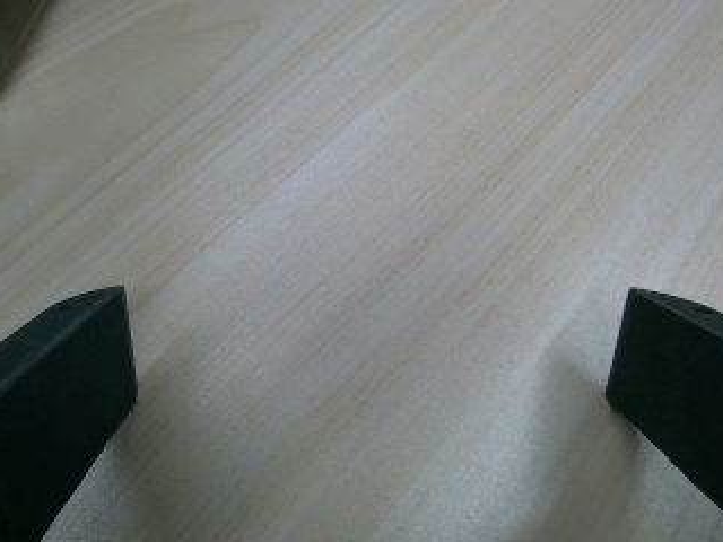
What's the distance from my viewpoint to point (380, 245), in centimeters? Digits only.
11.3
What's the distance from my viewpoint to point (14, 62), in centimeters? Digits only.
13.3
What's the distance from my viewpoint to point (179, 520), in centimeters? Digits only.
8.5
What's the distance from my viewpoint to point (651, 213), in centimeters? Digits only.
12.2
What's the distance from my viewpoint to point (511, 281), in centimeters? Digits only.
11.1
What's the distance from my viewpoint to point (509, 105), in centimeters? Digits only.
13.6
